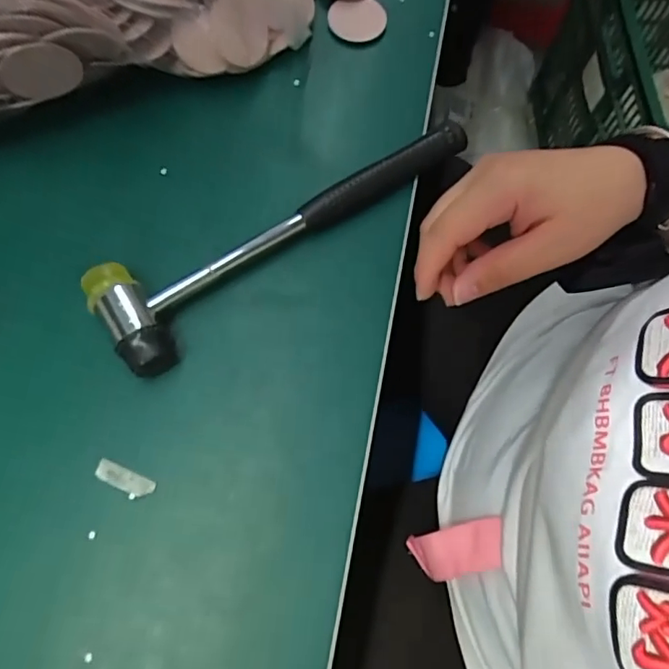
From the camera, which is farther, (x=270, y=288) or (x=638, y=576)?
(x=270, y=288)

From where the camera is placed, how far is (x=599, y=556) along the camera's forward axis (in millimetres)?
238

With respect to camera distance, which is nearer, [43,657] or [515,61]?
[43,657]

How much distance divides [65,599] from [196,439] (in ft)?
0.339

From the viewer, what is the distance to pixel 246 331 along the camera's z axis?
0.337 m

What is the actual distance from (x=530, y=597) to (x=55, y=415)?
29.3 cm

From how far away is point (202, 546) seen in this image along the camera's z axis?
1.015 feet

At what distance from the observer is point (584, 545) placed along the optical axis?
0.247 m

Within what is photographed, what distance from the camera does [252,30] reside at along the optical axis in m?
0.373

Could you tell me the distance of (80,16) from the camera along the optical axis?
0.309 meters

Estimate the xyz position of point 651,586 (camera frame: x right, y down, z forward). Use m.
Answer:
(0.125, 0.099, 0.214)

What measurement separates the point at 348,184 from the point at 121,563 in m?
0.258

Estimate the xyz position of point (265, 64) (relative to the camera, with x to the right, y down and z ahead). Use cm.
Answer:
(-4.9, -19.4, 38.5)

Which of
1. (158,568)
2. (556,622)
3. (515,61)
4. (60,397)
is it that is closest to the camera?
(556,622)

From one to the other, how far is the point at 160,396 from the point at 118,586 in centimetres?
10.3

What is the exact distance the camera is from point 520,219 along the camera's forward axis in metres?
0.293

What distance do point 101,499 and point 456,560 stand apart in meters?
0.232

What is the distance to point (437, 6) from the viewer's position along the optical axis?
840 mm

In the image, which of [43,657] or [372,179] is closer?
[43,657]

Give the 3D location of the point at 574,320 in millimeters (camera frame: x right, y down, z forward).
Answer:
(197, -12, 440)

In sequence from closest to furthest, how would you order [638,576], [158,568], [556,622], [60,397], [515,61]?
[638,576], [556,622], [158,568], [60,397], [515,61]

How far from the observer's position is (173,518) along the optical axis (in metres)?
0.313

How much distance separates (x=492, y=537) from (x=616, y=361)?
15.8cm
